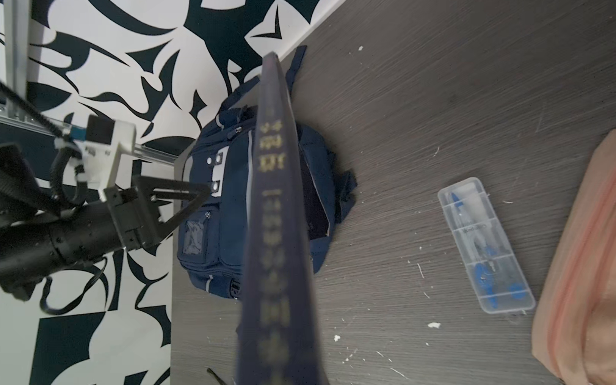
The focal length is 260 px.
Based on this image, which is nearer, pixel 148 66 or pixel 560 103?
pixel 560 103

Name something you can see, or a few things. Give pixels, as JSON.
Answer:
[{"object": "clear case", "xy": [485, 247]}]

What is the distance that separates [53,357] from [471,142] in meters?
0.937

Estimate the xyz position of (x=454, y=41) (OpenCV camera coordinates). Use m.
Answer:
(0.179, -0.172, 0.336)

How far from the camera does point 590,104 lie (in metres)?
0.250

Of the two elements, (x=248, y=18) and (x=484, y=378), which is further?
(x=248, y=18)

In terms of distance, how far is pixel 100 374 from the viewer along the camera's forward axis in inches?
23.97

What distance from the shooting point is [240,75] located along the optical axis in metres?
0.629

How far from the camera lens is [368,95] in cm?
40.4

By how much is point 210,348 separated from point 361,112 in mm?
578

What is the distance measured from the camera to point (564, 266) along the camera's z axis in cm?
22.2

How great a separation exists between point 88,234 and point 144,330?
0.641 meters

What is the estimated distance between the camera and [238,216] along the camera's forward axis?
0.459 meters

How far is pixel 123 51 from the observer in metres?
0.531

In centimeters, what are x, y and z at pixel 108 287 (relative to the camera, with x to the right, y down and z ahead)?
(-56.7, 25.2, 67.3)

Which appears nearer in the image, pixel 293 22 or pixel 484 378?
pixel 484 378

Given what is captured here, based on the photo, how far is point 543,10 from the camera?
0.937 ft

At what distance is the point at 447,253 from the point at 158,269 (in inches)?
32.21
